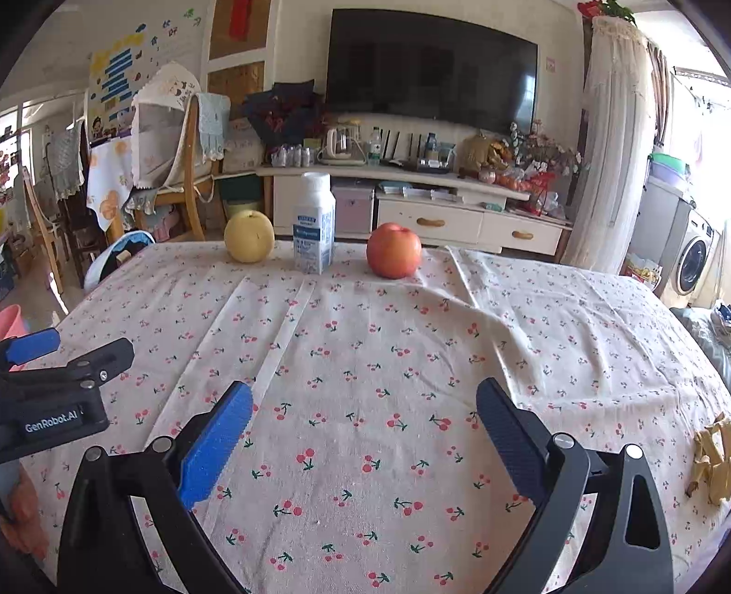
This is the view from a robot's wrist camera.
Operator: Point to a cabinet.
Robot: (411, 211)
